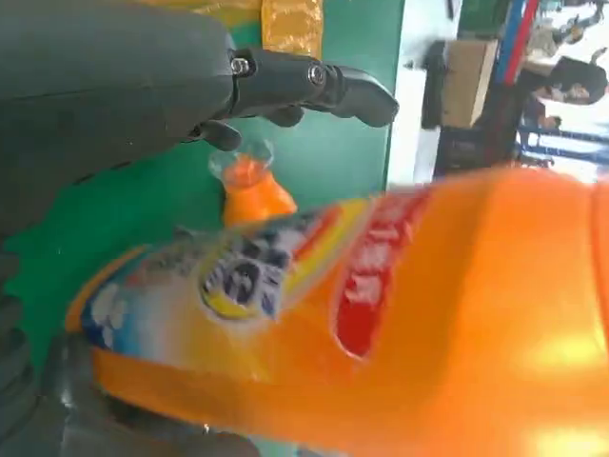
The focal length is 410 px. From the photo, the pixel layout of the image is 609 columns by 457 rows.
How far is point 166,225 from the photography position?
368 millimetres

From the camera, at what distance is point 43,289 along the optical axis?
0.28 m

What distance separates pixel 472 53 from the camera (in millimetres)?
960

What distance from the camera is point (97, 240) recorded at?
1.023 ft
